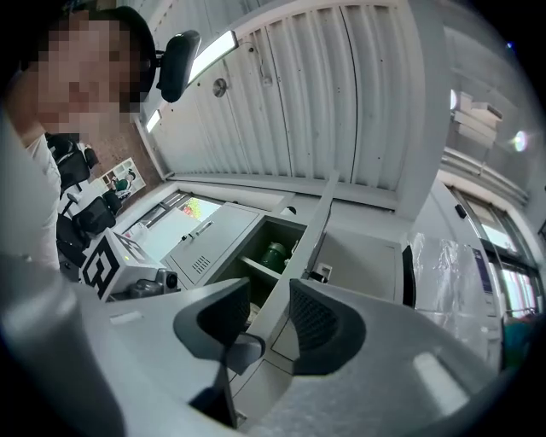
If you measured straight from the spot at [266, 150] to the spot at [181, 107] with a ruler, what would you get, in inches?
around 79.8 inches
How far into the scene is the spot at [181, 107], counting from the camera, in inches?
around 67.5 inches
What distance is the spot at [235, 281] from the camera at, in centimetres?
around 9.5 centimetres
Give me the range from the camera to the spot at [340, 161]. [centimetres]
around 118.2 centimetres
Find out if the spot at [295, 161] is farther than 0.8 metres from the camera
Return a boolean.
true
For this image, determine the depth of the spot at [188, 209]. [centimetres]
around 253.3 centimetres
